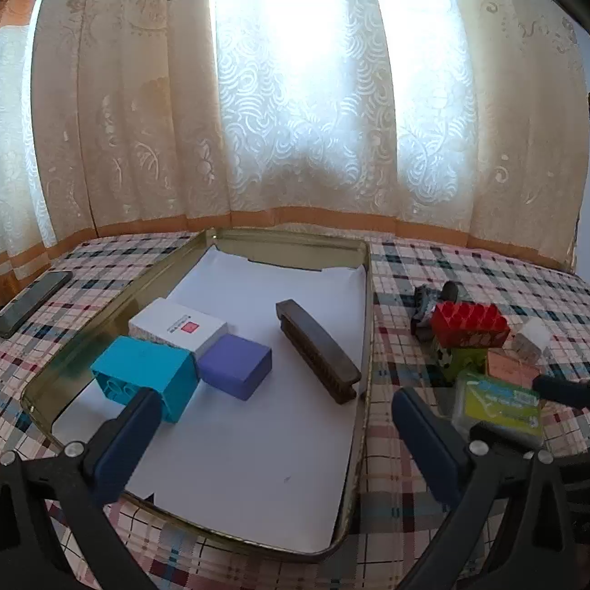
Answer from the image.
Give your best guess for how wide the purple box at <234, 365> is. Use cm.
Answer: Looks like 4.3 cm.
how far between the teal box at <130, 365> and the white box at <166, 322>
Use cm.
Answer: They're about 5.4 cm apart.
distance from camera to the white box at <166, 322>? Use cm.
Answer: Roughly 20.5 cm from the viewpoint.
Distance of the purple box at <234, 365> from the lens? Use cm.
Answer: Looks like 17.8 cm.
